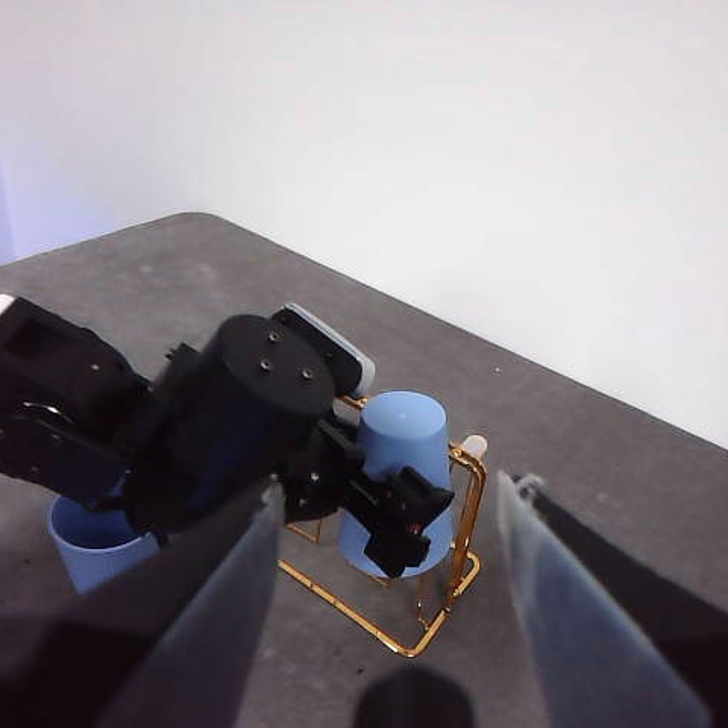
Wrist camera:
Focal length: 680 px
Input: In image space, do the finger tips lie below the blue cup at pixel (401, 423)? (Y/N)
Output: Y
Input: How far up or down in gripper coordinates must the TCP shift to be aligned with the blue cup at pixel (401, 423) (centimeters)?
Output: down by 8.1
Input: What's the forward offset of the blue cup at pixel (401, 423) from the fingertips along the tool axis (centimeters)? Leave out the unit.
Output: 20.4
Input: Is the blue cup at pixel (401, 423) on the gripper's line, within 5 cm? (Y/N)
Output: N
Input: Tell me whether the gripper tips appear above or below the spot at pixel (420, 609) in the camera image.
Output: above
